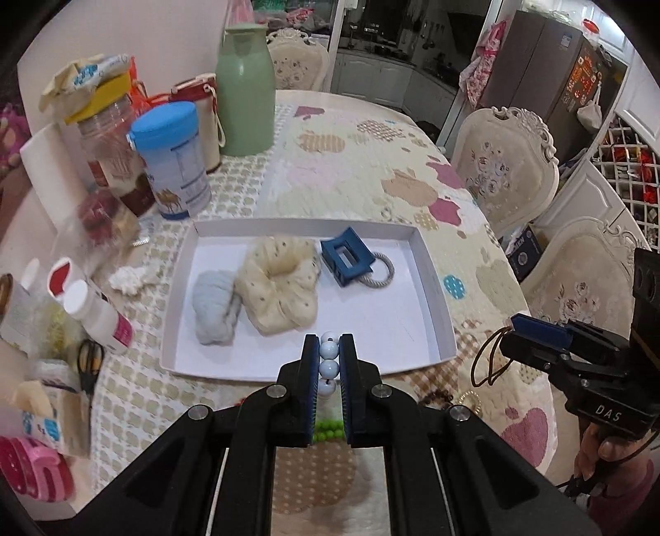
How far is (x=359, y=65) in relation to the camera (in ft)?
7.39

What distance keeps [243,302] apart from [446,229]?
1.207ft

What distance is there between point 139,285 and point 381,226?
354mm

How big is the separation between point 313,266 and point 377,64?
326.0cm

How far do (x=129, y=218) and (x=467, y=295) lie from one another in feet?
1.77

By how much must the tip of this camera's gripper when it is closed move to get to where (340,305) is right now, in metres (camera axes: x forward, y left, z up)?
(0.183, -0.013, -0.001)

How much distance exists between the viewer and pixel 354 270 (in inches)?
12.25

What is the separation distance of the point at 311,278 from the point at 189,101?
335 mm

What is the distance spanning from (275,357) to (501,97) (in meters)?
2.06

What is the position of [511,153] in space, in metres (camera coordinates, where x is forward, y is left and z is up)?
(0.615, -0.609, 0.412)

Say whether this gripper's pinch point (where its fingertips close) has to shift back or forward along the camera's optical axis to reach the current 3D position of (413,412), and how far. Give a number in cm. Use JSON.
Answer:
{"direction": "back", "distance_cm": 6.3}

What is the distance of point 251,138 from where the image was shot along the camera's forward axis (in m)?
0.44

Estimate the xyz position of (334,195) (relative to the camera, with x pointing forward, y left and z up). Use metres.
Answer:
(0.429, -0.008, 0.143)

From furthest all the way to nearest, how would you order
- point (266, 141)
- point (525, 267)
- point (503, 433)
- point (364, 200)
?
point (525, 267) > point (266, 141) > point (364, 200) > point (503, 433)

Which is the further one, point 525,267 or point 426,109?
point 426,109

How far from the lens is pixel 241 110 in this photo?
1.247 feet

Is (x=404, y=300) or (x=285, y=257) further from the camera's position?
(x=404, y=300)

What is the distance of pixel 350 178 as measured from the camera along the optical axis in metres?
0.46

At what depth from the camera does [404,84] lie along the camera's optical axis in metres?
2.45

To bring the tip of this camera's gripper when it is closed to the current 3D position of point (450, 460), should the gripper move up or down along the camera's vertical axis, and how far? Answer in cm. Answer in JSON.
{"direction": "down", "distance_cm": 1.8}

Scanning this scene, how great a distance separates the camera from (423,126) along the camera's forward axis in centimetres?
202.0

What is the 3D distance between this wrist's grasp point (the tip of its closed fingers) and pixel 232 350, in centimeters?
17.9

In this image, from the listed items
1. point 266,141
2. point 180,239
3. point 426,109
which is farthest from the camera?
point 426,109

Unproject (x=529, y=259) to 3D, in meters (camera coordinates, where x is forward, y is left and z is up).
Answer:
(1.257, -1.283, 0.110)

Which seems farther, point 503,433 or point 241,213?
point 241,213

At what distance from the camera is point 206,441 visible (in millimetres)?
57

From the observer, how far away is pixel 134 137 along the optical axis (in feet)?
0.72
